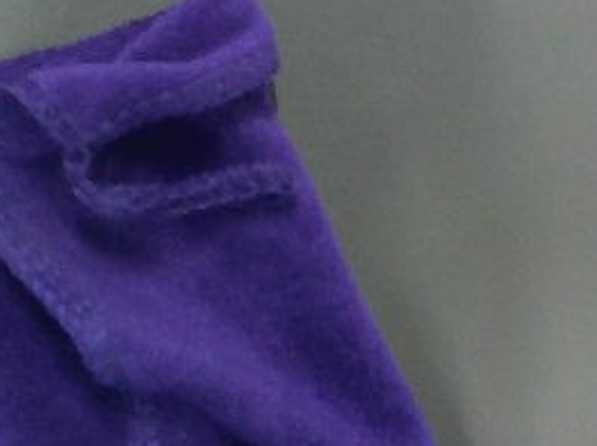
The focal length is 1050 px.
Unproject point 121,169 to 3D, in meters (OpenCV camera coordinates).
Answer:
(-0.033, -0.010, 0.196)

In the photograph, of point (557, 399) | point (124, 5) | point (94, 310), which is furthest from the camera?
point (557, 399)

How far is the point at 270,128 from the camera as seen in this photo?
204 mm

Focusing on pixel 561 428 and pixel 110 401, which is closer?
pixel 110 401

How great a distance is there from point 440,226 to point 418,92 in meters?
0.029

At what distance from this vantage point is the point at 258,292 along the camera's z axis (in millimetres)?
207

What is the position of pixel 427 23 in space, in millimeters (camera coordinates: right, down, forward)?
(27, -42, 222)

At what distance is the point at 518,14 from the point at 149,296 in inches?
3.92

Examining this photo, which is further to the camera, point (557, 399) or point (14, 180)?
point (557, 399)

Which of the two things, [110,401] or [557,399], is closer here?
[110,401]

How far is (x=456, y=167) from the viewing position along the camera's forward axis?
225mm

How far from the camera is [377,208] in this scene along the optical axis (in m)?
0.221

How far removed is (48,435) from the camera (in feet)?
0.640

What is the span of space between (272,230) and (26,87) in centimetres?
5.5

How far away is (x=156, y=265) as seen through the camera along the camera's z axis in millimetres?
201

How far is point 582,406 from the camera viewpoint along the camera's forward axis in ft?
0.762

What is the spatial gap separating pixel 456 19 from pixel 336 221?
0.166 ft

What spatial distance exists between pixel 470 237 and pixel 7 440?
10.1 centimetres

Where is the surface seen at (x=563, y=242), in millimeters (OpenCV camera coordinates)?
(57, 4, 230)

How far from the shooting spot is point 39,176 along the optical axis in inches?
7.68

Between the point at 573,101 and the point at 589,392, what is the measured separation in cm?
6.3

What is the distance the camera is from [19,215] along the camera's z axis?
19.4cm

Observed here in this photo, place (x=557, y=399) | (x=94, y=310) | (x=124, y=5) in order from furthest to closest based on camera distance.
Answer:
1. (x=557, y=399)
2. (x=124, y=5)
3. (x=94, y=310)
